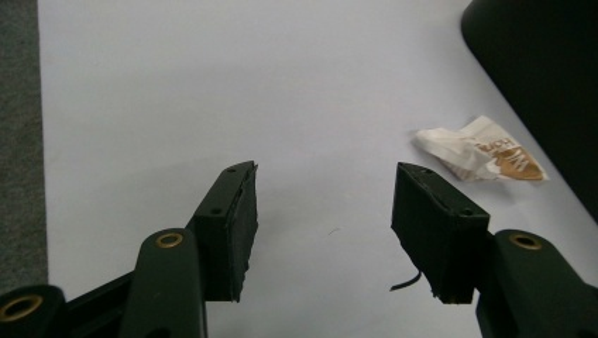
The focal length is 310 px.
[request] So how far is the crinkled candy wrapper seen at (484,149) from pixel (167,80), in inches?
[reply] Roughly 6.4 inches.
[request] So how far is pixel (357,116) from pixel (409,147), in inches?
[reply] Roughly 1.3 inches.
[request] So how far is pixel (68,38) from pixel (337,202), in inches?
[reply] Roughly 5.9 inches.
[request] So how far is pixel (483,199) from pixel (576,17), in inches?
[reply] Roughly 4.0 inches.
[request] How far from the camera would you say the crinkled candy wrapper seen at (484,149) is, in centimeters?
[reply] Somewhere near 15.6 centimeters.
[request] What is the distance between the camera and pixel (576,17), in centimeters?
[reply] Depth: 15.4 centimeters.
